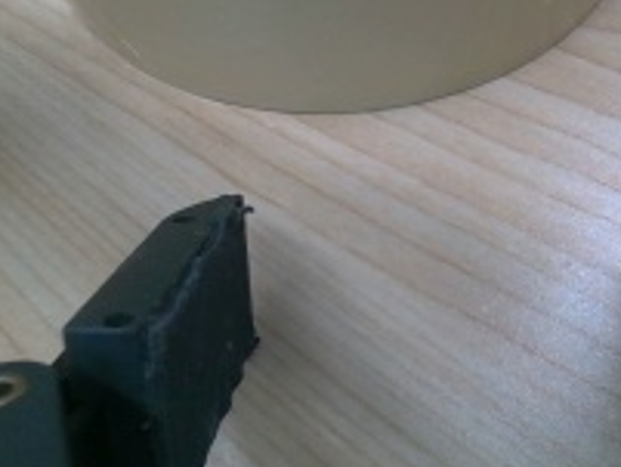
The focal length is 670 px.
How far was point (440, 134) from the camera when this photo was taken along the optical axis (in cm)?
12.1

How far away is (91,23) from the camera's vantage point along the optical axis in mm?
137

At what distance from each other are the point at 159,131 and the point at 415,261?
0.054m

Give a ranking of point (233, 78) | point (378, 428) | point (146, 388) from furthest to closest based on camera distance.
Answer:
point (233, 78) > point (378, 428) > point (146, 388)

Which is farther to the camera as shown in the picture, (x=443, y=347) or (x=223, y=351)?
(x=443, y=347)

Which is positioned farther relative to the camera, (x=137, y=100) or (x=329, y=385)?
(x=137, y=100)

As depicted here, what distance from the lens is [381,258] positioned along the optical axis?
11.1cm

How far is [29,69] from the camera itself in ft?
0.458

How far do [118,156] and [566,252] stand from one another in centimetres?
8.1

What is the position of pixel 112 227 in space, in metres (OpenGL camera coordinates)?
(-0.033, 0.001, -0.121)

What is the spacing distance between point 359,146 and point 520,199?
0.100 feet

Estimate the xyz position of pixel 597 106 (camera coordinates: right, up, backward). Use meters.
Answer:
(0.054, 0.024, -0.119)

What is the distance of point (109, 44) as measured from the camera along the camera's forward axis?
0.138m

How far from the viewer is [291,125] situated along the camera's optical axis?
0.126 metres

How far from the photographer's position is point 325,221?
116 millimetres

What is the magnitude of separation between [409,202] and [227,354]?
0.151ft

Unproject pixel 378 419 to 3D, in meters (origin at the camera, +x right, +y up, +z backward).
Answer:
(0.010, -0.027, -0.100)

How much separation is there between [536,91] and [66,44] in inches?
3.73

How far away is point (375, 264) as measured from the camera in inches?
4.37

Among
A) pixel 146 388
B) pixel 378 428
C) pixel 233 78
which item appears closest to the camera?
pixel 146 388

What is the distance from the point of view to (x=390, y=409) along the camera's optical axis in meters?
0.100

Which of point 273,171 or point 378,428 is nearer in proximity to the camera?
point 378,428
